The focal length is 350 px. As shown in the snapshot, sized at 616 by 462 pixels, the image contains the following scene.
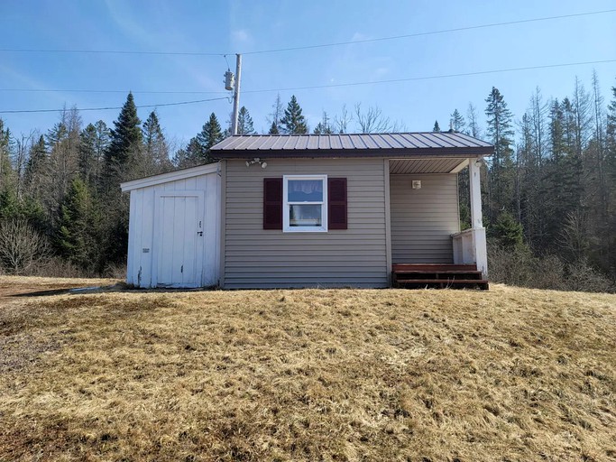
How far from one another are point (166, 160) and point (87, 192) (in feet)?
19.1

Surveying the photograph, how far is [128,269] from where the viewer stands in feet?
24.4

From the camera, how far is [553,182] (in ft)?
79.0

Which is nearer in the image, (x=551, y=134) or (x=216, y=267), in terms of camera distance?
(x=216, y=267)

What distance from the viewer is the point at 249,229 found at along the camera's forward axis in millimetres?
7172

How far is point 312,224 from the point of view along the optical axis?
7.29 meters

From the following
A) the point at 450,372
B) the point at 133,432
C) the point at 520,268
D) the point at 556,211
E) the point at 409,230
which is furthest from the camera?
the point at 556,211

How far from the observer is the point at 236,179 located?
7277mm

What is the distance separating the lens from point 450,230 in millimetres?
8797

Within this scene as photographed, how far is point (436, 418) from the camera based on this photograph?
2.61 meters

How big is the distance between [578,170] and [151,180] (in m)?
26.8

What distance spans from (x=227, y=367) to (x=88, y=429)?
1.17 metres

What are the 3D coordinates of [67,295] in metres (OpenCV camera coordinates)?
(-4.25, 1.14, 6.26)

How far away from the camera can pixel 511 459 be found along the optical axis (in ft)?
7.25

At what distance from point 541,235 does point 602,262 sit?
4057 mm

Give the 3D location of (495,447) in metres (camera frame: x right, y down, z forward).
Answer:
(1.23, 1.42, 2.33)

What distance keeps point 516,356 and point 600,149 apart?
89.8 ft

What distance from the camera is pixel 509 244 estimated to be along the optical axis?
2022 centimetres

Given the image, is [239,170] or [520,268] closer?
[239,170]

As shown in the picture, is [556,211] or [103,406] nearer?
[103,406]

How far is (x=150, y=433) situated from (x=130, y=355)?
138cm

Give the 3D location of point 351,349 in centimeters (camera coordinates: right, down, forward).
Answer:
(45, 123, 369)

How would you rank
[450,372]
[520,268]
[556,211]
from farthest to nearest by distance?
[556,211]
[520,268]
[450,372]
